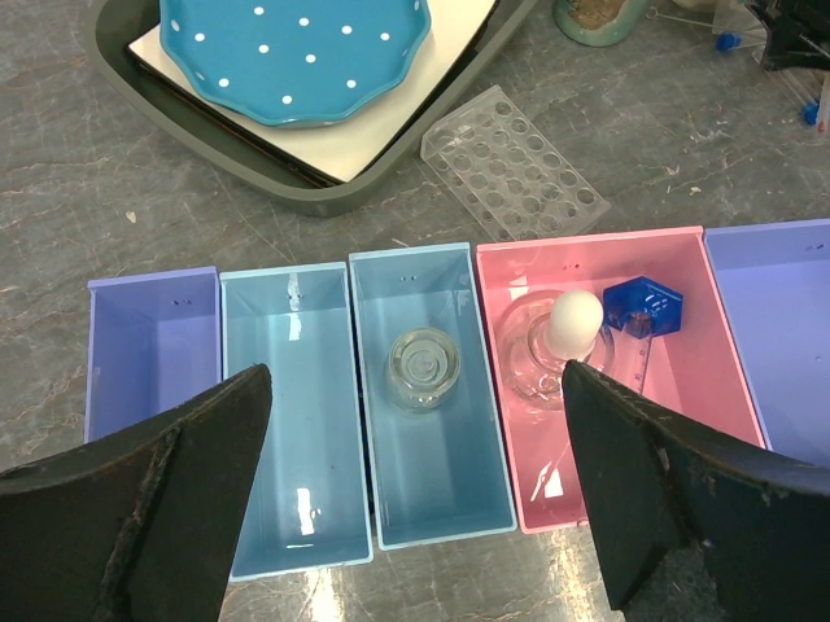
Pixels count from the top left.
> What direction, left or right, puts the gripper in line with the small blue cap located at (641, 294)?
Right.
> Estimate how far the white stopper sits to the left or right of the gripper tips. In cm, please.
8.1cm to the right.
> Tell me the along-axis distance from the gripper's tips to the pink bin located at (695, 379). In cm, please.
10.3cm.
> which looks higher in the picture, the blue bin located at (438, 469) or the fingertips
The fingertips.
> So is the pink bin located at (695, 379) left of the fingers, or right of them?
Right.
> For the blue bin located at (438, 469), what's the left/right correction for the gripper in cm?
1.3cm to the right.
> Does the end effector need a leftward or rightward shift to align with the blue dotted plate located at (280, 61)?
Left.
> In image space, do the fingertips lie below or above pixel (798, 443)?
Above.
